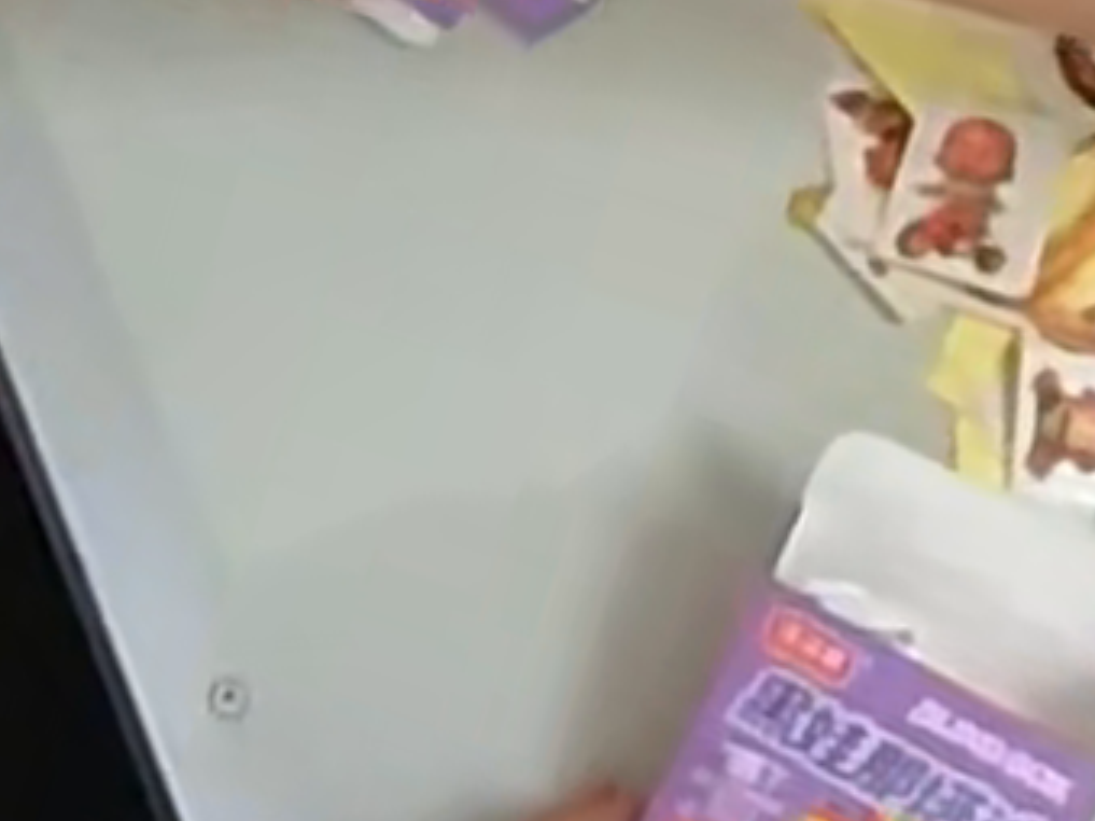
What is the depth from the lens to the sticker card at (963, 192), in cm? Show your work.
Edge pixels: (1023, 110), (967, 296)
Real size across the line of sight ~ 4.1 cm
Apparent size = sqrt((1023 - 967)**2 + (296 - 110)**2) = 194 px
Focal length ~ 2290 px
Depth = focal length * real size / apparent size = 2290 * 4.1 / 194 = 48.4 cm
